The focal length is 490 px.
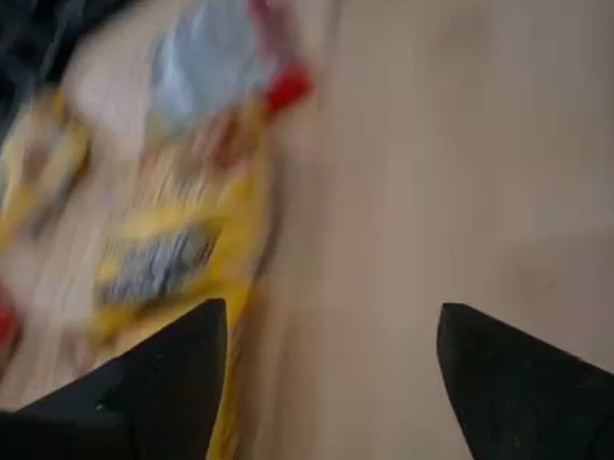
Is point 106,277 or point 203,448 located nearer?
point 203,448

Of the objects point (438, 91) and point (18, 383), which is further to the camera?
point (18, 383)

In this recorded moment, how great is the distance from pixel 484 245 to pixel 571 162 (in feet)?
0.14

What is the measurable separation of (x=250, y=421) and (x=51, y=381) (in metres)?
0.17

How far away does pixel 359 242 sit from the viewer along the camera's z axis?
217 mm

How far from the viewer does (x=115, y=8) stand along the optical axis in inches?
22.08

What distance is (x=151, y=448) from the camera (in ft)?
0.20

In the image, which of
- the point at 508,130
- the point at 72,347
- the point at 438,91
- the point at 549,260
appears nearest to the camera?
the point at 549,260

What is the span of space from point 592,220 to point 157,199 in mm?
195

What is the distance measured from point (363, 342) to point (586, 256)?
8.5cm

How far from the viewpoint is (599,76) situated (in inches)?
7.41

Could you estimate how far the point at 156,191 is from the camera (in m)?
0.26

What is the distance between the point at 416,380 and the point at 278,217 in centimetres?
11.5

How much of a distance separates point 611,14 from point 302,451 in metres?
0.21

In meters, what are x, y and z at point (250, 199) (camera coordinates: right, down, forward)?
(-0.027, -0.015, 0.233)

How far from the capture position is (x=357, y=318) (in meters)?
0.20

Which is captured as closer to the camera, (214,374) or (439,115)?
(214,374)

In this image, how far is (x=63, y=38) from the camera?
0.59m

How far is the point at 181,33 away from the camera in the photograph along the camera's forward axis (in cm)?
34.0

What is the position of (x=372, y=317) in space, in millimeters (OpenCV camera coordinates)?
(26, 35, 195)

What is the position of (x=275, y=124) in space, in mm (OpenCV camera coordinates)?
(-19, -63, 292)

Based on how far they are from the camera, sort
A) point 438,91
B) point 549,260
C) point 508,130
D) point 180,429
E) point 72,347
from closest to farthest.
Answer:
point 180,429 < point 549,260 < point 508,130 < point 438,91 < point 72,347

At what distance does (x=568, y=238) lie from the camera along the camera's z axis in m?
0.17
